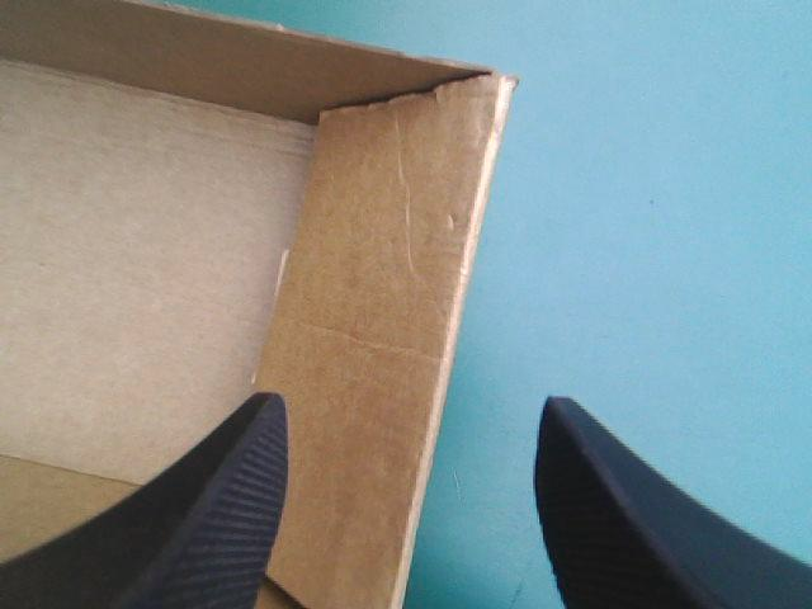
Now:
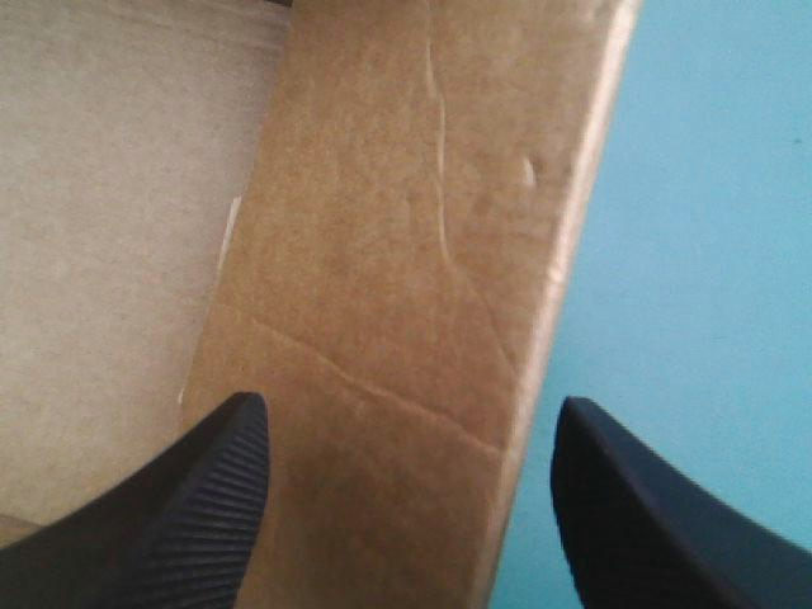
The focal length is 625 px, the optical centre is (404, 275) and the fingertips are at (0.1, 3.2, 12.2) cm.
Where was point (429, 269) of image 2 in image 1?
[403, 277]
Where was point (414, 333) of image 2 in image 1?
[396, 311]
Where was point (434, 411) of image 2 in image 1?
[407, 348]
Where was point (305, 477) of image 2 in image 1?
[339, 400]
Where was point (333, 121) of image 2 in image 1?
[346, 199]
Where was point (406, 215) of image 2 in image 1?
[390, 249]
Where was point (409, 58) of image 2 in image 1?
[389, 163]
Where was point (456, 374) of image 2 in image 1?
[417, 328]
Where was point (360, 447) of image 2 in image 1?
[369, 376]
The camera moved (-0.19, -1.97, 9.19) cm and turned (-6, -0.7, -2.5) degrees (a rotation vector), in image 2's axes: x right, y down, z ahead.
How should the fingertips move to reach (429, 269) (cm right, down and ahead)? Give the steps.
Match in image 1: (403, 277)
Lens distortion: small
Without the rotation = (403, 277) rotated by (6, 0.7, 2.5) degrees = (412, 211)
Parallax in y = 211 - 269 = -58 px
Pixels from centre = 211 - 275 = -64 px
Depth = (focal length · move down - pixels from centre · move ahead) / parallax = (625 · (-1.97) - (-64) · 9.19) / (-58) = (-1231.25 - (-588.16)) / (-58) = -643.09 / (-58) = 11.1 cm
Right of the camera = (x - centre x) · depth / focal length = (429 - 404) · 11.1 / 625 = 0.4 cm
Down from the camera = (y - centre y) · depth / focal length = (269 - 275) · 11.1 / 625 = -0.1 cm
From the fingertips = (right, down, depth) - fingertips = (0.4, -0.1, 11.1) - (0.1, 3.2, 12.2) = (0.3, -3.3, -1.1) cm
Is that point where the fingertips would close? no
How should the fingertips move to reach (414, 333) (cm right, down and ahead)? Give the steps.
Match in image 1: (396, 311)
Lens distortion: small
Without the rotation = (396, 311) rotated by (6, 0.7, 2.5) degrees = (404, 245)
Parallax in y = 245 - 333 = -88 px
Pixels from centre = 245 - 275 = -30 px
Depth = (focal length · move down - pixels from centre · move ahead) / parallax = (625 · (-1.97) - (-30) · 9.19) / (-88) = (-1231.25 - (-275.7)) / (-88) = -955.55 / (-88) = 10.9 cm
Right of the camera = (x - centre x) · depth / focal length = (414 - 404) · 10.9 / 625 = 0.2 cm
Down from the camera = (y - centre y) · depth / focal length = (333 - 275) · 10.9 / 625 = 1.0 cm
From the fingertips = (right, down, depth) - fingertips = (0.2, 1.0, 10.9) - (0.1, 3.2, 12.2) = (0.1, -2.2, -1.3) cm
Is that point where the fingertips would close? no
